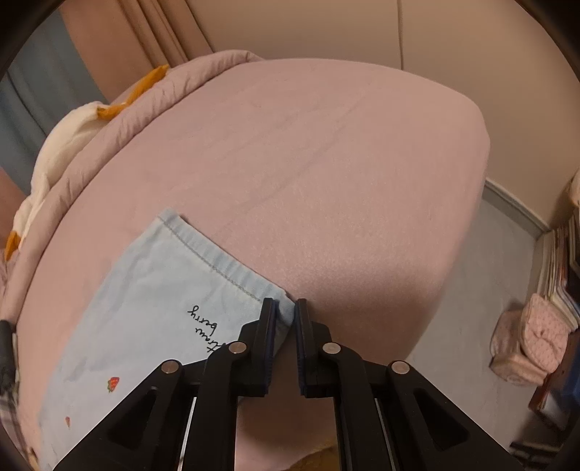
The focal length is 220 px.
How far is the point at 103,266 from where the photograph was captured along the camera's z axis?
0.188 m

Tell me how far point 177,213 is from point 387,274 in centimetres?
17.6

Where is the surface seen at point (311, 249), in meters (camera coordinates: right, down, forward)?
(0.013, 0.001, 0.135)

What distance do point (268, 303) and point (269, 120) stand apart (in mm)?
210

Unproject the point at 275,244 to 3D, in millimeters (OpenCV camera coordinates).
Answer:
(-9, -3, 142)

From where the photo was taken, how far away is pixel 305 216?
14.7 cm

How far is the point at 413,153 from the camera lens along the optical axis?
6.09 inches

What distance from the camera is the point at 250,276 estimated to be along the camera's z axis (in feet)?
0.434

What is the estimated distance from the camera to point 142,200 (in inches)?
8.72

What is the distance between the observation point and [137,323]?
136 mm

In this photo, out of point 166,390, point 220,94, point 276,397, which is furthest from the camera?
point 220,94

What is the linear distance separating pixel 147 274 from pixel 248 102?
0.270 meters

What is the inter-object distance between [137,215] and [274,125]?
18.3cm

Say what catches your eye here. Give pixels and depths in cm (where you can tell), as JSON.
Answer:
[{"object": "rolled pink duvet", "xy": [109, 127]}, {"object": "leg hem", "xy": [218, 268], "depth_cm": 14.0}]

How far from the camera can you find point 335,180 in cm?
15.6

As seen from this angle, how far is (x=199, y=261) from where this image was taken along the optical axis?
0.146 meters

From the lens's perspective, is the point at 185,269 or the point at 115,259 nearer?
the point at 185,269

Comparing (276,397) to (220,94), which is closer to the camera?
(276,397)
